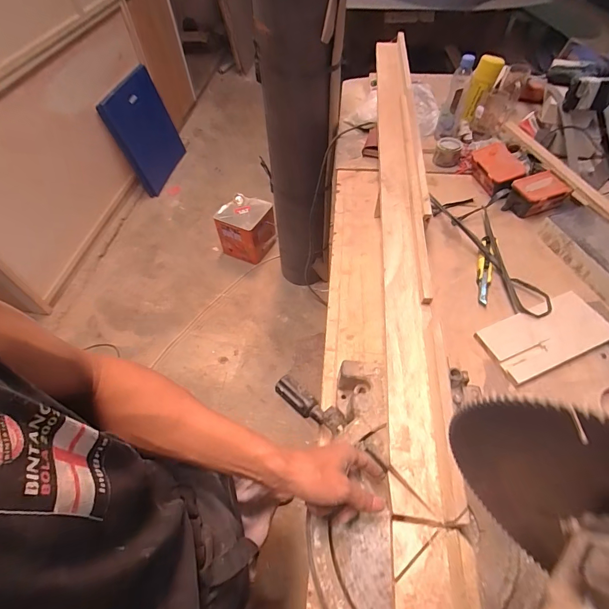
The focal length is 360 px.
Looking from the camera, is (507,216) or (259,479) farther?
(507,216)

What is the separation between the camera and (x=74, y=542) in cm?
22.5

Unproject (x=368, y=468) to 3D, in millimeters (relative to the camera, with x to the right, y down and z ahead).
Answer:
(86, 222, 492)

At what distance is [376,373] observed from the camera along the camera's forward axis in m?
0.60

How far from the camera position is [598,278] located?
0.76m

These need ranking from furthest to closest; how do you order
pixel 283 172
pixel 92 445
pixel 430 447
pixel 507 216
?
pixel 283 172 → pixel 507 216 → pixel 430 447 → pixel 92 445

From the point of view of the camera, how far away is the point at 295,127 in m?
1.22

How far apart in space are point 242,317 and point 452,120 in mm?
1139

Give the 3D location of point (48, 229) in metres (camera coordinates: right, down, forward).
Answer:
(-1.286, -0.380, 1.775)

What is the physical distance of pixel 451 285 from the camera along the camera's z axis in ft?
2.54

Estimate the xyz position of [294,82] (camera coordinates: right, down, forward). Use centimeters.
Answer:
(-2.9, -68.0, 107.5)

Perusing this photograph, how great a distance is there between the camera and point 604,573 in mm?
163

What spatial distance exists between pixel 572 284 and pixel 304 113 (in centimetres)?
91.9

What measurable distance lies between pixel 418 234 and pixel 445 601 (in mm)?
580

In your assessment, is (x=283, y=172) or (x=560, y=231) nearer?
(x=560, y=231)

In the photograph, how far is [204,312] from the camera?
1.69m

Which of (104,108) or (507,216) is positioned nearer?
(507,216)

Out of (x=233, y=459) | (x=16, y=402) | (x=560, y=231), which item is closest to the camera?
(x=16, y=402)

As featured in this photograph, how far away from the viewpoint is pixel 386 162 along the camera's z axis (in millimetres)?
857

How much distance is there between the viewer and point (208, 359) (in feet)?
5.09

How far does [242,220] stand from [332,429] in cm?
134.5

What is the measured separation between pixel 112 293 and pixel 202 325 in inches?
20.10

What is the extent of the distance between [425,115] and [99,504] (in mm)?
1226
